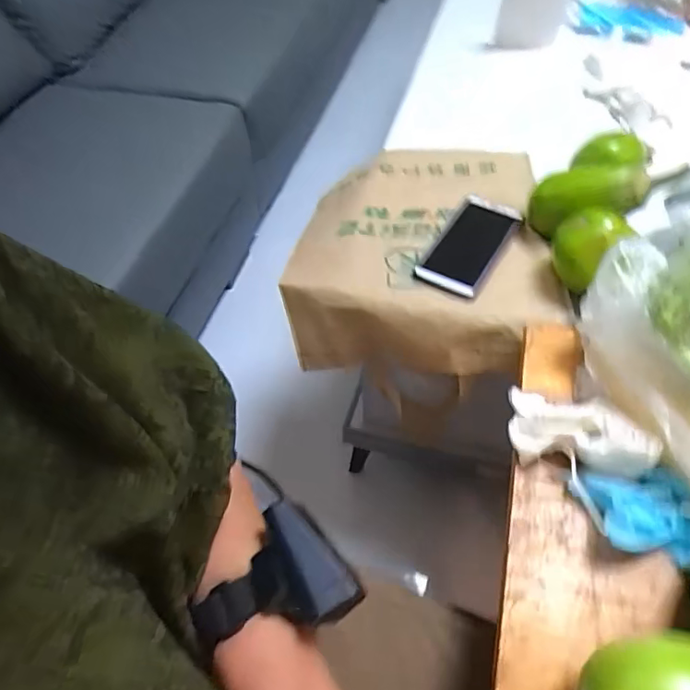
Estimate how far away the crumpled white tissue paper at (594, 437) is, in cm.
43.8
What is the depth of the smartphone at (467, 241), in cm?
63.4
